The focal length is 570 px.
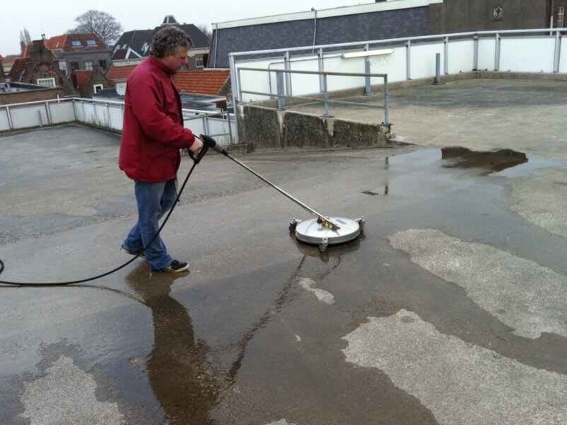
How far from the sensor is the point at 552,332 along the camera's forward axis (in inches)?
129

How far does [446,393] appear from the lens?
110 inches

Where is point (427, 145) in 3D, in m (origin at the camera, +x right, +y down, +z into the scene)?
(2.12, -0.99, 8.34)

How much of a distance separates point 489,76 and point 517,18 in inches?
858

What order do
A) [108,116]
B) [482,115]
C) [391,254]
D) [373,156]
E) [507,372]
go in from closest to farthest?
1. [507,372]
2. [391,254]
3. [373,156]
4. [482,115]
5. [108,116]

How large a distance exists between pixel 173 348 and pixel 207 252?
158 cm

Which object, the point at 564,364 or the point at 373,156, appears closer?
the point at 564,364

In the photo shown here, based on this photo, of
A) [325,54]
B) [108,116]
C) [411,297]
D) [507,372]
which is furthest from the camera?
[108,116]

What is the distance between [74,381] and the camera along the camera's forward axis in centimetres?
315

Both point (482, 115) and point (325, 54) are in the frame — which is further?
point (325, 54)

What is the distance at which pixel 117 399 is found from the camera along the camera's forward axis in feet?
9.67

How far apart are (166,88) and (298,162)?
15.5 ft

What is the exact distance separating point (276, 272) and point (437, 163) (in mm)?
3748

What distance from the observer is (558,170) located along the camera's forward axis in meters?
6.48

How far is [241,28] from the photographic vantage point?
32373mm

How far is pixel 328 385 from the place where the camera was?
9.58ft

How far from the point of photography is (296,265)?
448cm

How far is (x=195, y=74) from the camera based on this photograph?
111ft

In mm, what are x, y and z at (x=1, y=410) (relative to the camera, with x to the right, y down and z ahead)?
(-1449, 1019, 2925)

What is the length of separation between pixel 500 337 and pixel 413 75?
12.8 m

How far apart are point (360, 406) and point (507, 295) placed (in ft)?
5.03

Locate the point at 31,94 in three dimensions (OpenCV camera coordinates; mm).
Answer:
(-20391, -9552, 45984)

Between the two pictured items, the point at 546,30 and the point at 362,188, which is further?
the point at 546,30
